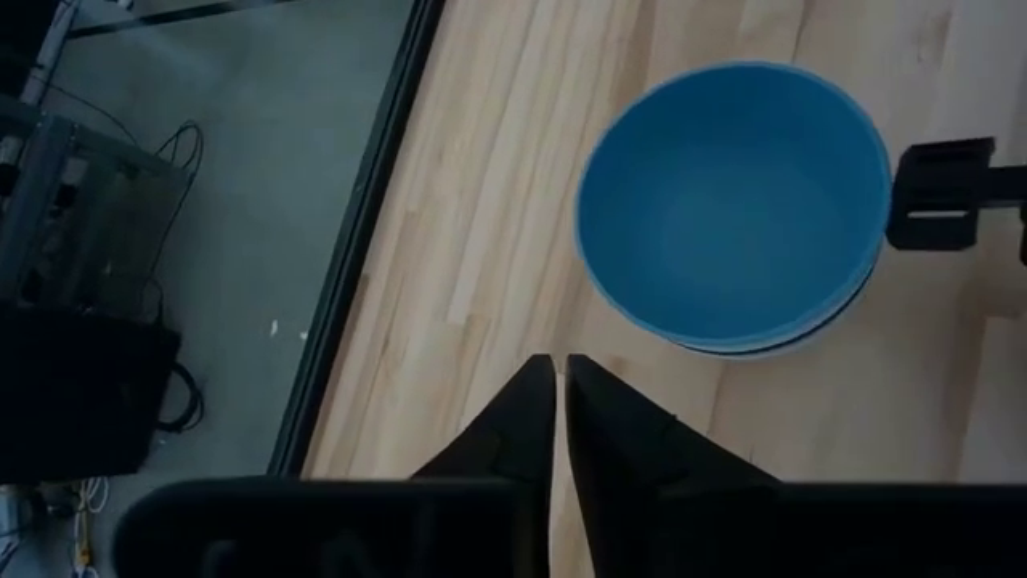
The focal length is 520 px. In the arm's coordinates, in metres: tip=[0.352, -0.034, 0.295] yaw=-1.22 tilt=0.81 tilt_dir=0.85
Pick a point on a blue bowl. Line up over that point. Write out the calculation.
Blue bowl: pixel (735, 190)
Going straight down, the gripper lands at: (730, 449)
Offset right in the image ≈ 0.034 m
Offset up in the image ≈ 0.119 m
Image right, in the arm's axes = (cos(yaw), sin(yaw)) = (cos(-1.22), sin(-1.22)) = (0.344, -0.939)
Image up, in the arm's axes = (-sin(yaw), cos(yaw)) = (0.939, 0.344)
Move = offset right · image right + offset up · image up = 0.034 · (0.344, -0.939) + 0.119 · (0.939, 0.344) = (0.123, 0.009) m
Target = tip + move = (0.352, -0.034) + (0.123, 0.009) = (0.475, -0.025) m
Length of the move = √(0.123² + 0.009²) = 0.123 m
Lined up before moving (within 0.02 m)? 0.123 ≥ 0.02, so no
